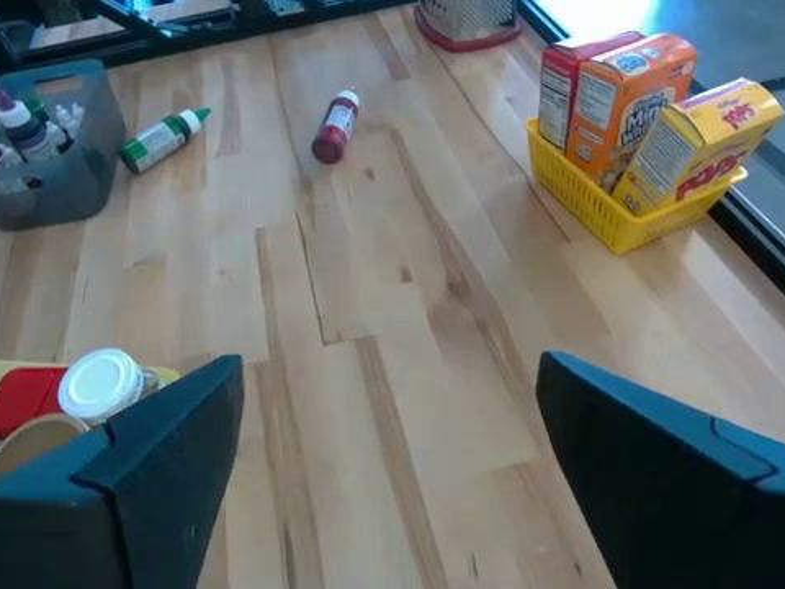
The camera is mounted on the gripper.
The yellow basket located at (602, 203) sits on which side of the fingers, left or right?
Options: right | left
right
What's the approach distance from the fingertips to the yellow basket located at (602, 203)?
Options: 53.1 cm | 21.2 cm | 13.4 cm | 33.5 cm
33.5 cm
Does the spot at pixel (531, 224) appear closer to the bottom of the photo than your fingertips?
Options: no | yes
no
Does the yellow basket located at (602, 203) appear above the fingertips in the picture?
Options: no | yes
yes
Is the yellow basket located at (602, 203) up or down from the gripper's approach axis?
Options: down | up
down
